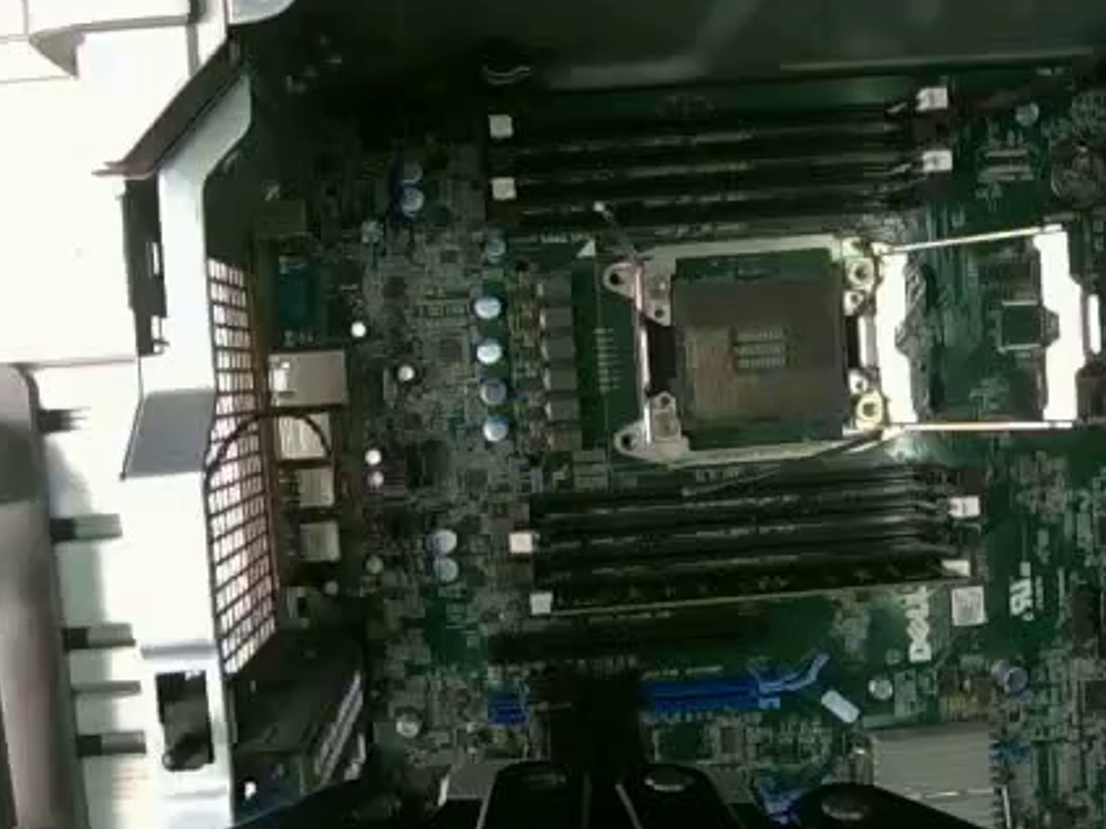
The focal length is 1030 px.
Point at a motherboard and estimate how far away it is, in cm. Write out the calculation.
Location: (742, 402)
Edges: (708, 91), (722, 773)
Size in the image = √((722 − 708)² + (773 − 91)²) = 682 px
True size ≈ 23.6 cm
Distance from the camera = focal length × true size / size in the image = 1030 × 23.6 / 682 = 35.6 cm
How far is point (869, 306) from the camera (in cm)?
34.8
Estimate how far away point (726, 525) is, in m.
0.352
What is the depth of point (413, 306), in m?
0.350
